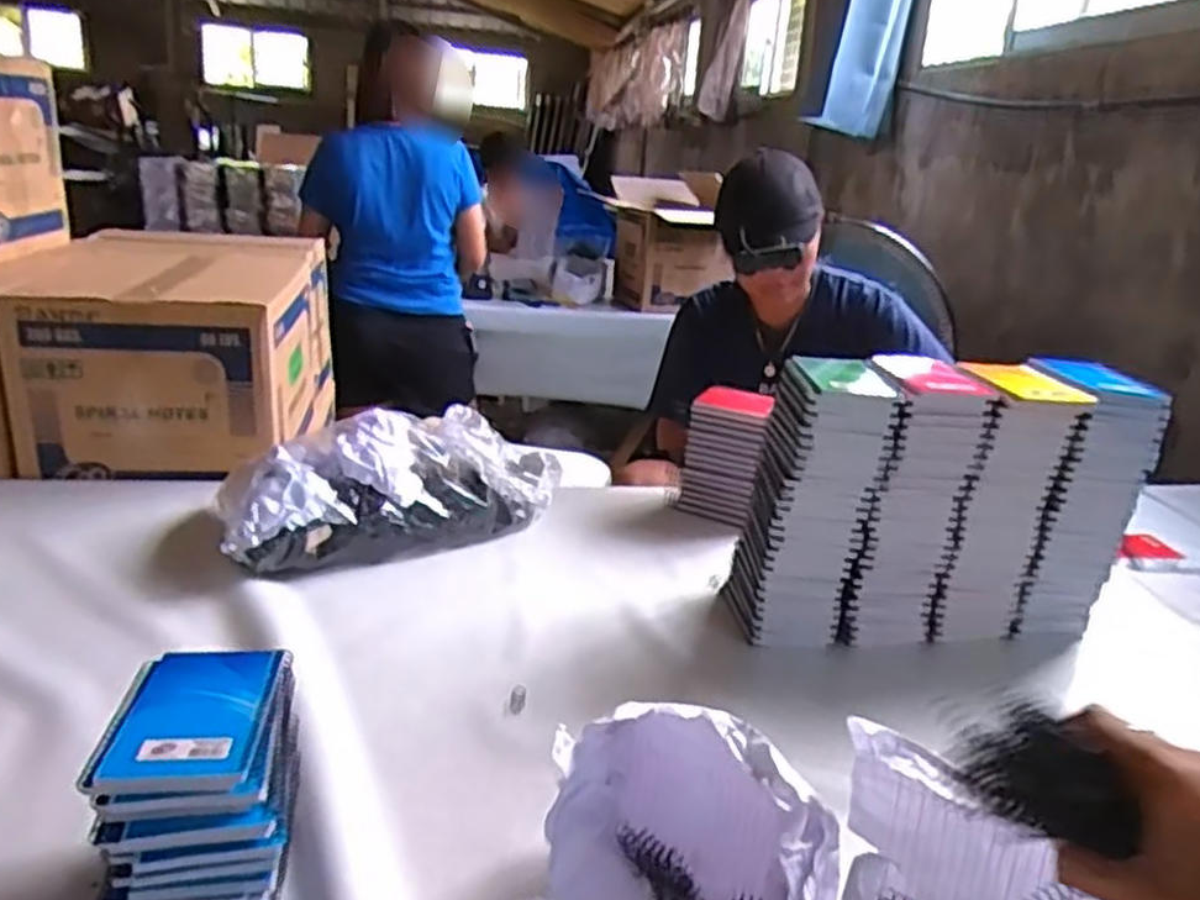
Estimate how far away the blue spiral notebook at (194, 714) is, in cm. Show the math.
Endpoints: (78, 787), (283, 651)
Physical size ≈ 15.4 cm
Size in pixels = √((283 - 78)² + (787 - 651)²) = 246 px
Focal length ≈ 910 px
Distance from the camera = focal length × physical size / size in pixels = 910 × 15.4 / 246 = 57.0 cm
